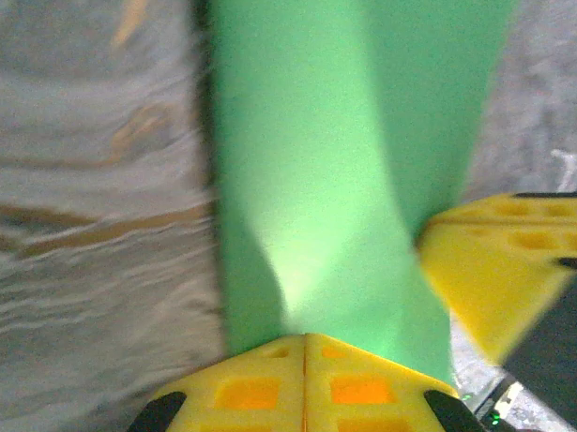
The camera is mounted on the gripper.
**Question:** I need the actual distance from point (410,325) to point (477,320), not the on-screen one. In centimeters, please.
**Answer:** ~4.0 cm

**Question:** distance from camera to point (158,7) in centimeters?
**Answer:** ~4.5 cm

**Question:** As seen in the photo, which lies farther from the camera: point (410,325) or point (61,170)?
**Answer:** point (410,325)

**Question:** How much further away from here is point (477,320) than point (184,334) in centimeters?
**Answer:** ~3.5 cm

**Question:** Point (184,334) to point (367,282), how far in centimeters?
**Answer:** ~5.7 cm

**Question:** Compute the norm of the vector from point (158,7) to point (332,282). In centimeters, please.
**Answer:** ~7.1 cm

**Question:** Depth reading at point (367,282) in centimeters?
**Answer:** ~10.7 cm

